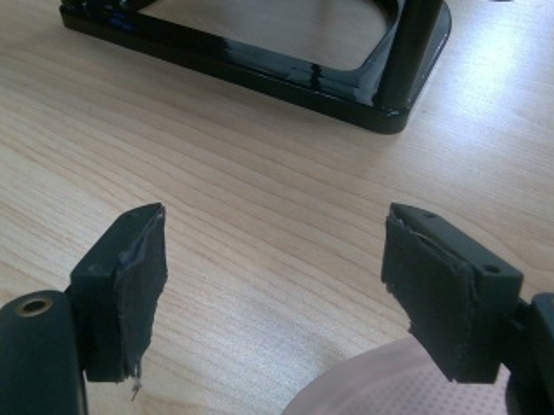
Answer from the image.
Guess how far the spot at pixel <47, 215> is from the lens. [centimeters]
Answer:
16.3 centimeters
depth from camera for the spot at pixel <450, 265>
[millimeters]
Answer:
77 millimeters
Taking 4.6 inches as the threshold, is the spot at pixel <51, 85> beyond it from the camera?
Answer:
yes
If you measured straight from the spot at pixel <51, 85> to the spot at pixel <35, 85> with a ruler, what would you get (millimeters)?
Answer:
10 millimeters
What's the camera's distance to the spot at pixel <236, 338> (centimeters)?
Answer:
13.5 centimeters
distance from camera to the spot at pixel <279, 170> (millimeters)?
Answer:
190 millimeters
